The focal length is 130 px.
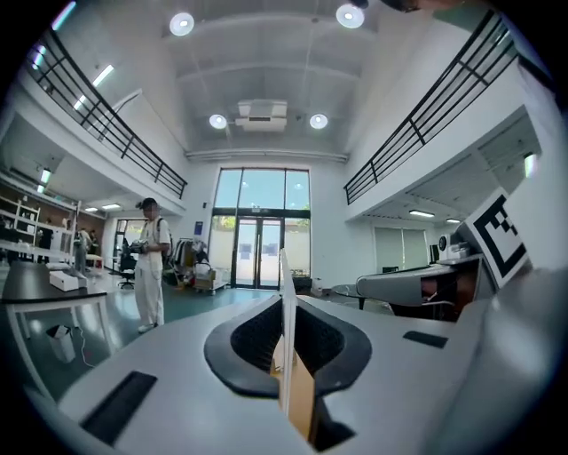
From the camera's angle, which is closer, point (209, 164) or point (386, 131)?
point (386, 131)

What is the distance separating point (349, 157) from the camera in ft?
12.75

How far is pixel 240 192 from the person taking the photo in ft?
14.05

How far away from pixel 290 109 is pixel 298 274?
498.0 centimetres

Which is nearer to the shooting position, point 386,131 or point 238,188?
point 386,131

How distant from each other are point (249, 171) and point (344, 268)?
175.15 inches

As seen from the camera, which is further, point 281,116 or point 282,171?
point 282,171

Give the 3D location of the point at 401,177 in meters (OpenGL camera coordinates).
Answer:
(2.160, 0.975, -1.839)

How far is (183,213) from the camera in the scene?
3814 millimetres

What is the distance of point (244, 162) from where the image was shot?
13.848 ft

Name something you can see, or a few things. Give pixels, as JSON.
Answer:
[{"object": "person", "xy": [148, 263]}, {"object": "card", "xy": [284, 267]}]

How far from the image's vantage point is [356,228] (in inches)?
155.33

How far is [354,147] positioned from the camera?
3.52 metres

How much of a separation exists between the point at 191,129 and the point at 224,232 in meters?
3.86

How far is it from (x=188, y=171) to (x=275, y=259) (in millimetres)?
4385

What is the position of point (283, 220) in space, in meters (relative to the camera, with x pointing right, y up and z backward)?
(0.077, 0.335, -4.187)

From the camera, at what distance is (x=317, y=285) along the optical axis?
3.37 metres

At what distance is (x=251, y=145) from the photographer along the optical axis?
4078 mm
